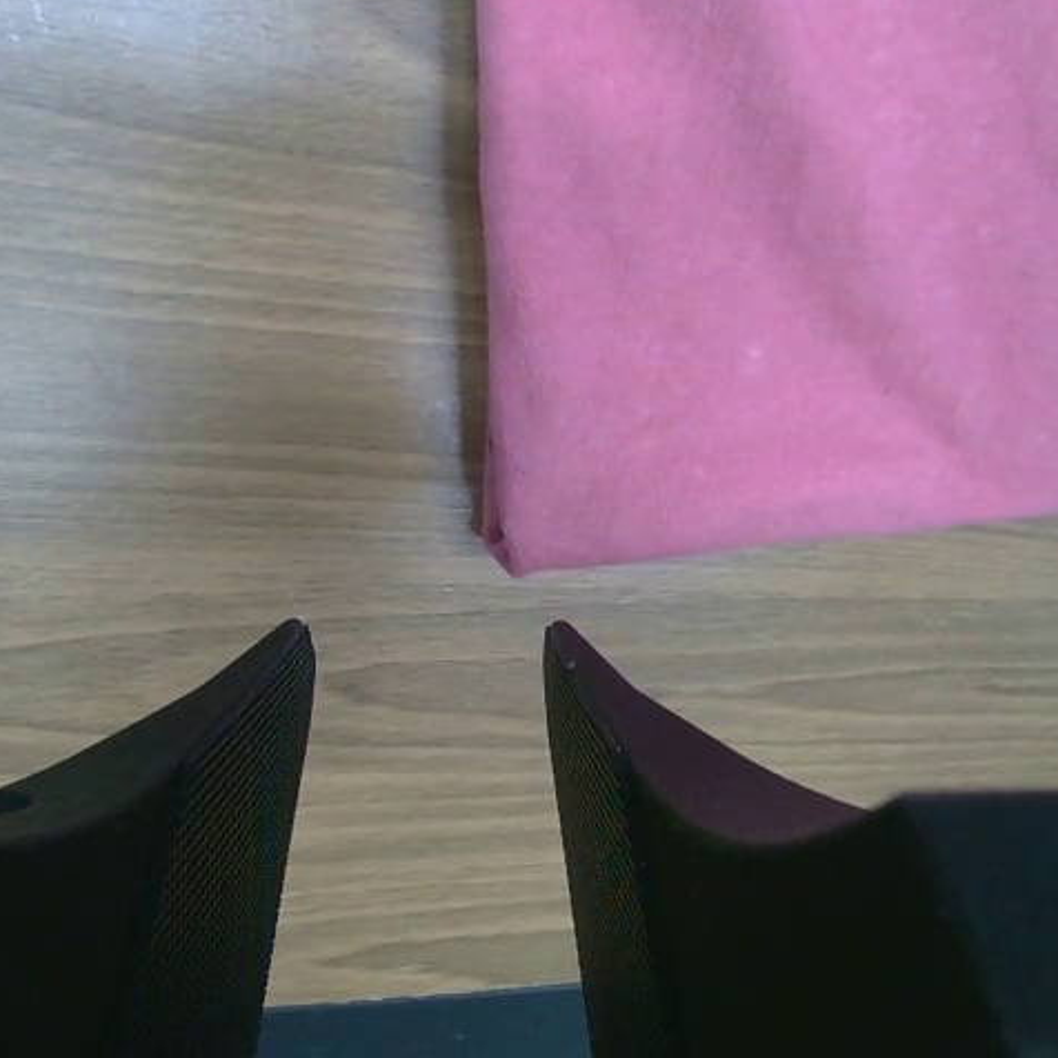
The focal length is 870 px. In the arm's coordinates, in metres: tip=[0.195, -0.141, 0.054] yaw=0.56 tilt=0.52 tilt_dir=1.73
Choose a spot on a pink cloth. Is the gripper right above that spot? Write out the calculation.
Pink cloth: at (825, 245)
Where the gripper would land: (388, 533)
Gap right in the picture ≈ 0.094 m
Gap up in the picture ≈ 0.058 m
Picture right, in the arm's axes = (cos(yaw), sin(yaw)) = (cos(0.56), sin(0.56)) = (0.847, 0.531)
Picture up, in the arm's axes = (-sin(yaw), cos(yaw)) = (-0.531, 0.847)
Move = gap right × picture right + gap up × picture up = 0.094 × (0.847, 0.531) + 0.058 × (-0.531, 0.847) = (0.049, 0.099) m
New position = tip + move = (0.195, -0.141) + (0.049, 0.099) = (0.244, -0.042) m
Distance to move = √(0.049² + 0.099²) = 0.110 m
Lined up (within 0.02 m)? 0.110 ≥ 0.02, so no
